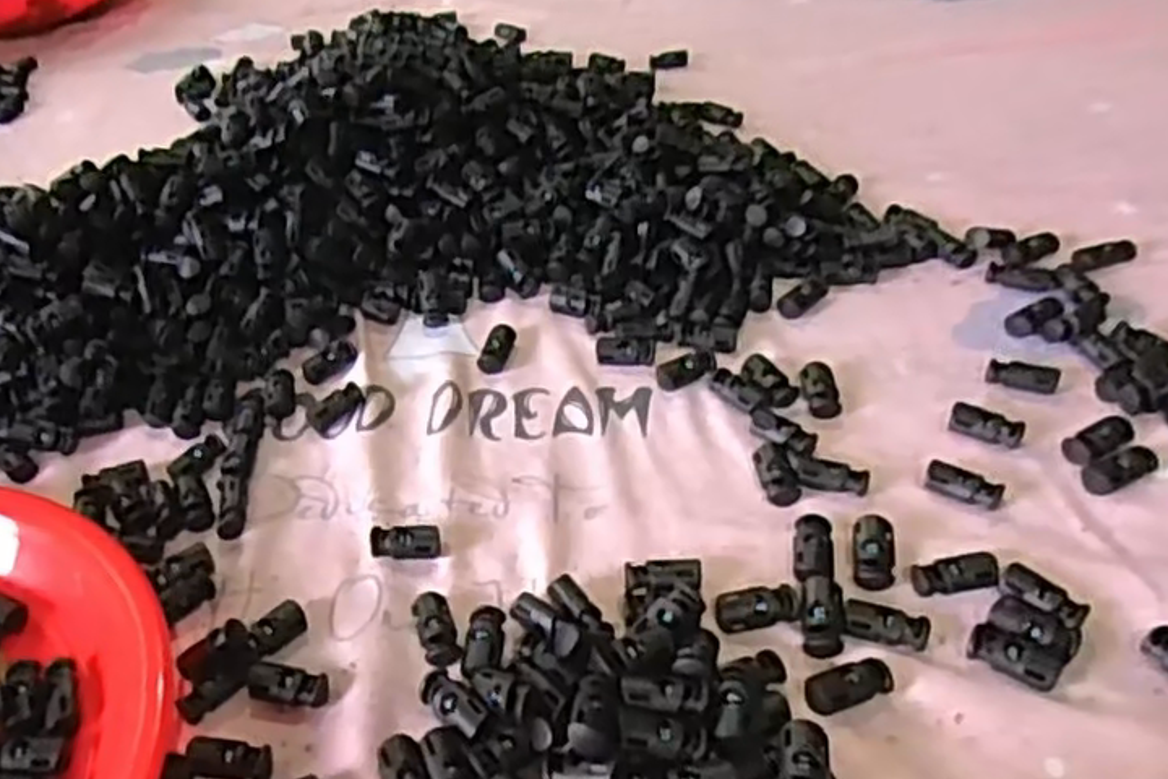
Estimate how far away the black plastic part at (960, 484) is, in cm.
40.6
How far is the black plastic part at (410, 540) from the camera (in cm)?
40.9
